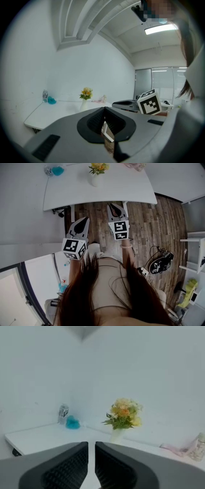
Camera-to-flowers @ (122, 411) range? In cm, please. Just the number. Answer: 39.6
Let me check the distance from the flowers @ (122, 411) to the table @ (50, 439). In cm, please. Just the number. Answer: 46.2
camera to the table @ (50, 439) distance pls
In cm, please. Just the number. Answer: 59.9
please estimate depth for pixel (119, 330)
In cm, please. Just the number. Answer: 79.3
